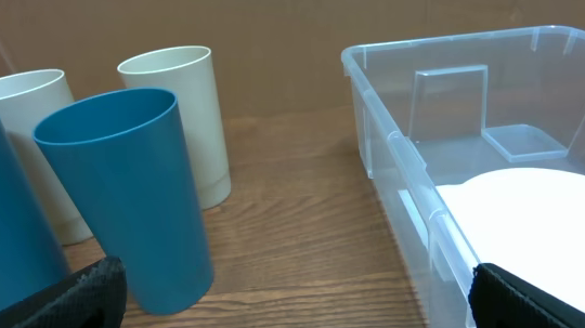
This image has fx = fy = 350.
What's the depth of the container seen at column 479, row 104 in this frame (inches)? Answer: 17.9 in.
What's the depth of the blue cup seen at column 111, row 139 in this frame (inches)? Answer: 7.9 in.
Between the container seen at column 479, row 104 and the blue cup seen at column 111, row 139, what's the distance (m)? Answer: 0.427 m.
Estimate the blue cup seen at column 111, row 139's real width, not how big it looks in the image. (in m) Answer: 0.076 m.
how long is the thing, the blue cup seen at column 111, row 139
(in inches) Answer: 7.0 in.
